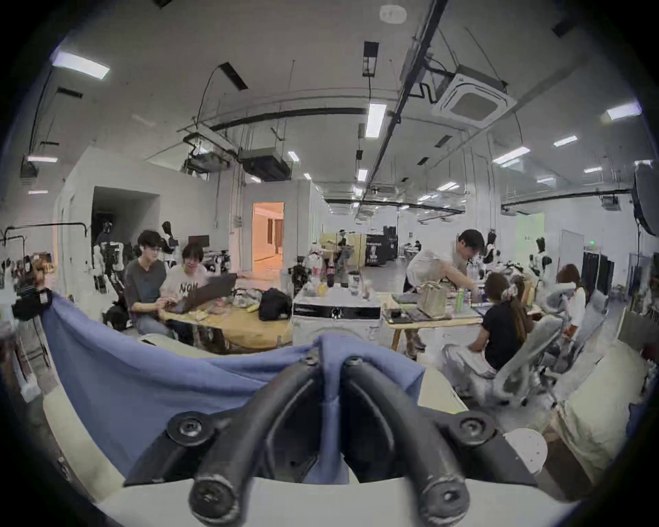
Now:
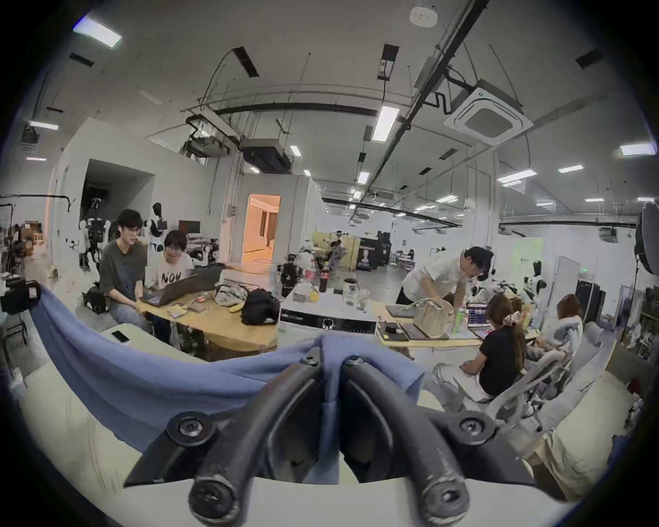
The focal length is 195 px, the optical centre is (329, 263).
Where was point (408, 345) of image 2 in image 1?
[412, 327]
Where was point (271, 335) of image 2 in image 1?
[286, 329]
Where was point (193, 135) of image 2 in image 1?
[192, 153]
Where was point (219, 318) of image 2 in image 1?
[237, 318]
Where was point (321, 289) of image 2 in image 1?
[329, 284]
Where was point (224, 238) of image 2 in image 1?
[234, 249]
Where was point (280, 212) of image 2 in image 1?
[285, 218]
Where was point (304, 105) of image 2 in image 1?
[295, 113]
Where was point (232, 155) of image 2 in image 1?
[232, 167]
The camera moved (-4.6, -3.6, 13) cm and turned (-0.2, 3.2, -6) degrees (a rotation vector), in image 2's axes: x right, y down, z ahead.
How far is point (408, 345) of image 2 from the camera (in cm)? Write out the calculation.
Match in image 1: (412, 327)
Lens distortion: too large to triangulate
Depth ≈ 102.7 cm
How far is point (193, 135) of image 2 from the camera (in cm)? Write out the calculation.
Match in image 1: (192, 153)
Lens distortion: too large to triangulate
Depth ≈ 364.8 cm
